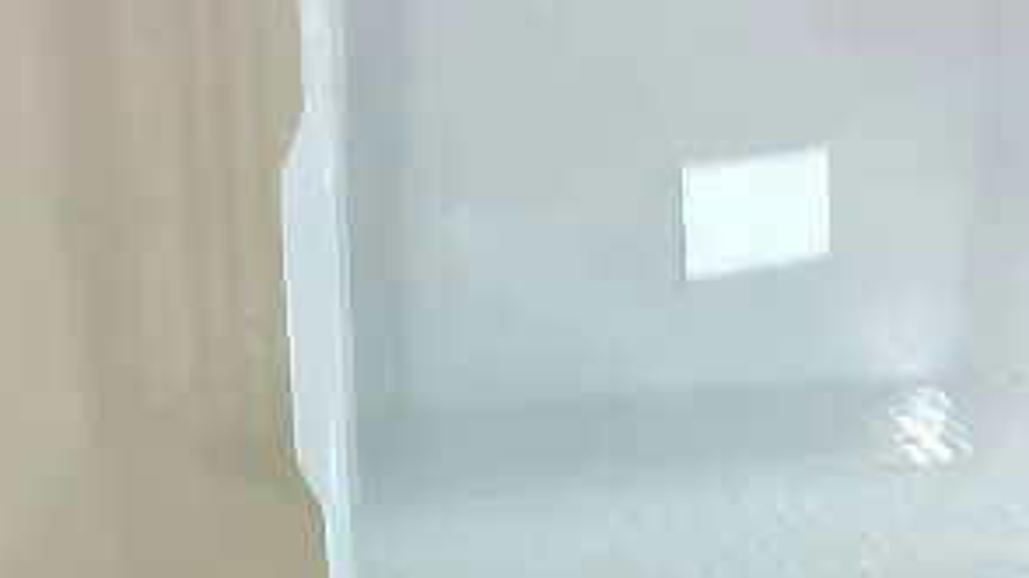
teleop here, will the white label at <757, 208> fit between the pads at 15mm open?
Nope.
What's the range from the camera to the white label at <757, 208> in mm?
389mm.
